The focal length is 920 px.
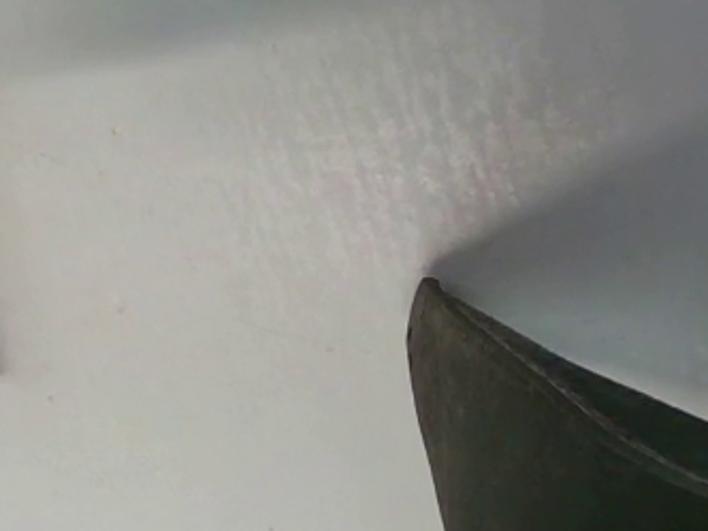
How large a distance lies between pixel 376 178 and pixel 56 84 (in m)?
0.06

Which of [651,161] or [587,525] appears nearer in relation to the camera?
[587,525]

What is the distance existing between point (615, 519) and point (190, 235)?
103mm

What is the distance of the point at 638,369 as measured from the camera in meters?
0.15

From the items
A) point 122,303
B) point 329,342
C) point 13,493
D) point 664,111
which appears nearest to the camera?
point 664,111

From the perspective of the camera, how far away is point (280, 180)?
0.15 meters

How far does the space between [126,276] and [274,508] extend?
0.07m

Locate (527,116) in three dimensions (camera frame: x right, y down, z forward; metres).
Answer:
(0.022, -0.020, 0.129)

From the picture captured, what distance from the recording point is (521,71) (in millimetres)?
125

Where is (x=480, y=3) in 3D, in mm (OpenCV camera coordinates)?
(16, -34, 122)

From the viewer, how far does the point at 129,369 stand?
0.21 m

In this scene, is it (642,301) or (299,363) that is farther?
(299,363)

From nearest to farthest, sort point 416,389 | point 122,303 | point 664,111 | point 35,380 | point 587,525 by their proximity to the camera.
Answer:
point 587,525
point 664,111
point 416,389
point 122,303
point 35,380

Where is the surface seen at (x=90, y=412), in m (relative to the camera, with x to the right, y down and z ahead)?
(-0.067, 0.037, 0.227)

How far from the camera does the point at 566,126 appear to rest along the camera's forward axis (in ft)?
0.42

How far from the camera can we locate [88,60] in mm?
156

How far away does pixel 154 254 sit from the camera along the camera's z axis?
180 millimetres

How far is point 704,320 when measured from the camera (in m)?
0.14

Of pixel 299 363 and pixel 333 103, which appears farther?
pixel 299 363

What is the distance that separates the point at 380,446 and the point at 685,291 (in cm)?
7.0

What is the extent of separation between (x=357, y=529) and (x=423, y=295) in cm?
7.5

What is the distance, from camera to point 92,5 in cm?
14.9
